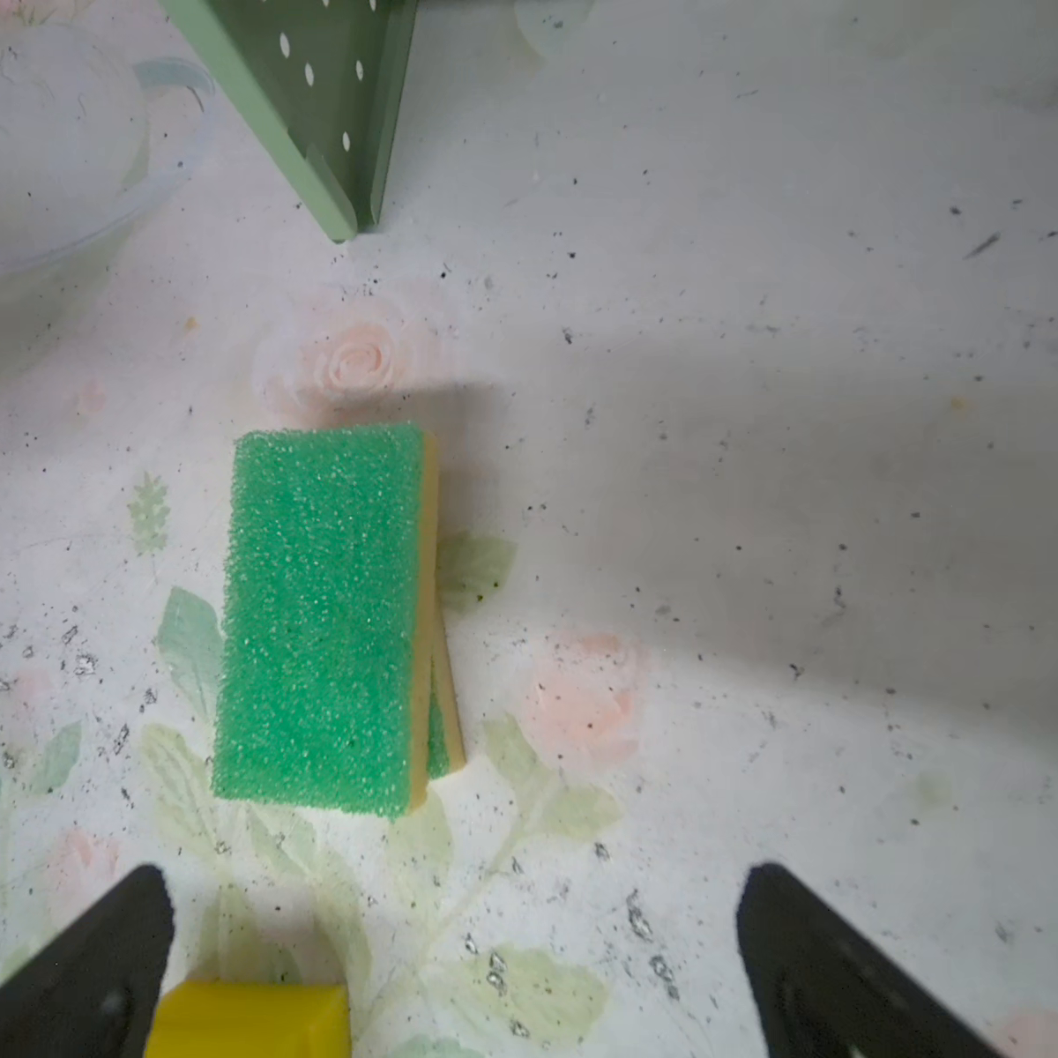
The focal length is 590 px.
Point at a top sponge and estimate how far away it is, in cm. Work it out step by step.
Location: (333, 494)
Edge pixels: (224, 608), (434, 623)
Size in the image = √((434 - 224)² + (623 - 608)²) = 211 px
True size ≈ 7.1 cm
Distance = focal length × true size / size in the image = 590 × 7.1 / 211 = 19.9 cm
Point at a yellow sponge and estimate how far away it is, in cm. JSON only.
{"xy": [216, 1019], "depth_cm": 20.4}
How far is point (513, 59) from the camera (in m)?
0.24
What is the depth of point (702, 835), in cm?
19.4
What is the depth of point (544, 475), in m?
0.22
